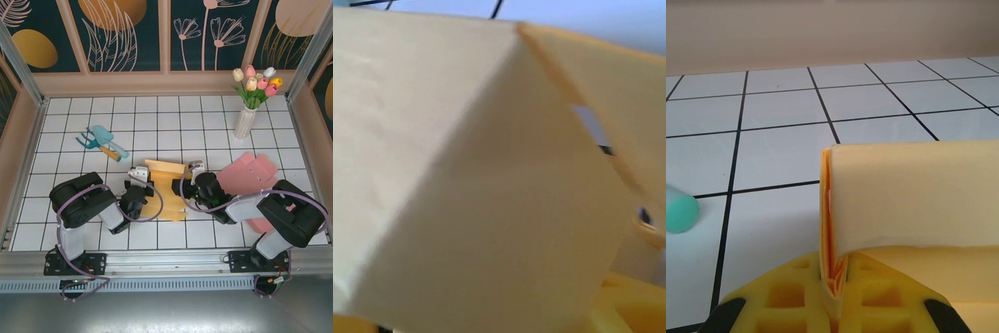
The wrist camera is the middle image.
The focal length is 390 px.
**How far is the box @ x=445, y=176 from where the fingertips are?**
52 mm in a straight line.

